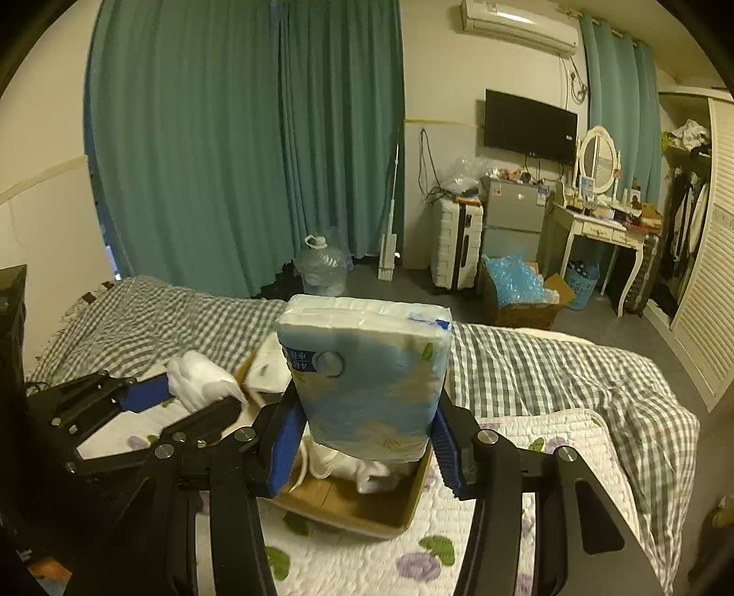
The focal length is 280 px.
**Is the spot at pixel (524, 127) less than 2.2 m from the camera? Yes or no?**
yes

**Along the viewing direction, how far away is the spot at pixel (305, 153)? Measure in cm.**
around 192 cm

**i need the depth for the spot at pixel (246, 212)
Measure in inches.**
around 63 in

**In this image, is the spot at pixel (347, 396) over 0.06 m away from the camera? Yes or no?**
yes

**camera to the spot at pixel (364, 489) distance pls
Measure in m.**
around 0.26 m

